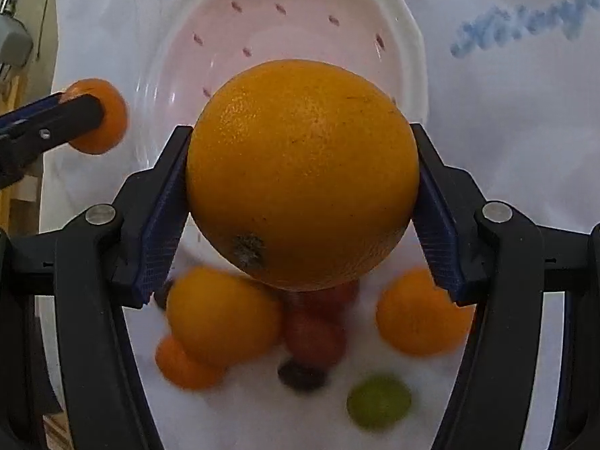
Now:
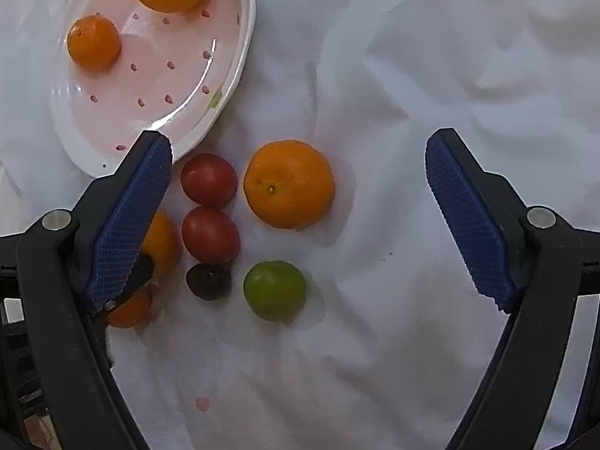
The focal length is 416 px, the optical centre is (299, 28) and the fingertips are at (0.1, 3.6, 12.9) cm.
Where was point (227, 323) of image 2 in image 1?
[312, 412]
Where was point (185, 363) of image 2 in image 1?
[252, 434]
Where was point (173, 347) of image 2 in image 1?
[243, 417]
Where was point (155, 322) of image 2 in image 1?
[226, 390]
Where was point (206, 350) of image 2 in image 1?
[280, 428]
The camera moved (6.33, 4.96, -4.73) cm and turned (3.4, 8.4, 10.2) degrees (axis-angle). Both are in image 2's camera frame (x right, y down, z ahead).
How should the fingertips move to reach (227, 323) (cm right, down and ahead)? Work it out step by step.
Match in image 1: (312, 412)
Lens distortion: too large to triangulate
Estimated depth ≈ 18.8 cm
Right of the camera ≈ -4.0 cm
Down from the camera ≈ 16.7 cm
From the fingertips = (right, down, depth) − fingertips = (-4.0, 16.7, 18.8) − (0.1, 3.6, 12.9) = (-4.1, 13.1, 5.9) cm
Between the fingers? no
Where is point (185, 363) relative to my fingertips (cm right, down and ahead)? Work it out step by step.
Match in image 1: (252, 434)
Lens distortion: too large to triangulate
Estimated depth ≈ 18.1 cm
Right of the camera ≈ -6.8 cm
Down from the camera ≈ 20.1 cm
From the fingertips = (right, down, depth) − fingertips = (-6.8, 20.1, 18.1) − (0.1, 3.6, 12.9) = (-6.9, 16.5, 5.2) cm
Between the fingers? no
